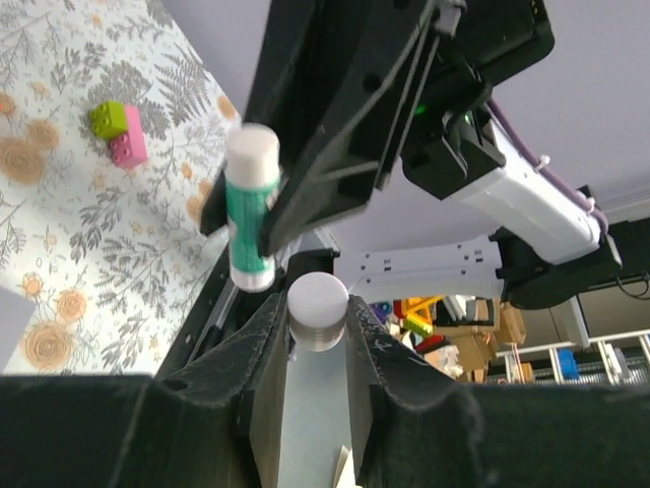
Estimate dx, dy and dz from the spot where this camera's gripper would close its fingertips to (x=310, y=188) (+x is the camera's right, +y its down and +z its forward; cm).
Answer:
(-0.3, -4.3, 2.8)

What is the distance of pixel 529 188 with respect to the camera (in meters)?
0.357

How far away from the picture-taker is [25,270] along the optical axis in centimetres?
37.7

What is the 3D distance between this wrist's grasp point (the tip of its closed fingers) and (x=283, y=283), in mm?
438

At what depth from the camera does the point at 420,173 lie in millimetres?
308

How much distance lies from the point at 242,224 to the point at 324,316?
5.1 centimetres

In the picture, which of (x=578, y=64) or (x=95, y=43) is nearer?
(x=95, y=43)

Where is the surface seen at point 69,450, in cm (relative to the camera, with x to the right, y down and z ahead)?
(-1.8, 1.5, 3.0)

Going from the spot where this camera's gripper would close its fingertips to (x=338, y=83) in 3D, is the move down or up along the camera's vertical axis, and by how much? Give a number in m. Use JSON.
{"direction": "up", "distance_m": 0.091}

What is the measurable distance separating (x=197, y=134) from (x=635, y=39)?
62.9 centimetres

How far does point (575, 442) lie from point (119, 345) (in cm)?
47.0

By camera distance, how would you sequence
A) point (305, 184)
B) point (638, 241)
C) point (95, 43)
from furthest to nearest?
1. point (638, 241)
2. point (95, 43)
3. point (305, 184)

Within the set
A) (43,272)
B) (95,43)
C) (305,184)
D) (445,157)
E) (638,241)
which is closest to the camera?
(305,184)

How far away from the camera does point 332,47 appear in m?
0.191

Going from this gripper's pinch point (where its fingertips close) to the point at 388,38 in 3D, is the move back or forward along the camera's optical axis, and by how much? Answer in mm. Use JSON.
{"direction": "forward", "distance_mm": 23}

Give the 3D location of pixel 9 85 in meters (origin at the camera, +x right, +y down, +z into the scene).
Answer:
(-0.301, -0.151, 0.412)

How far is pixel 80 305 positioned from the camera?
1.350ft

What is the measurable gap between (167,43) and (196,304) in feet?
1.254

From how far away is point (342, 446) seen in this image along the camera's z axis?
2.368ft

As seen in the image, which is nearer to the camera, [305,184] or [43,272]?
[305,184]

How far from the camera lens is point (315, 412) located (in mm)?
683

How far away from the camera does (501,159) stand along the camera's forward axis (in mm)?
324

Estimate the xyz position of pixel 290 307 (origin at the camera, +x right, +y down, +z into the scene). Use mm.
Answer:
(-11, 20, 135)

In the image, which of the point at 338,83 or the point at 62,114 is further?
the point at 62,114

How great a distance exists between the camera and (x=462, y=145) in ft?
1.003

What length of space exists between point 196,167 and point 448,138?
0.415 meters

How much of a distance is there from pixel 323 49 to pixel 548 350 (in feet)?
14.843
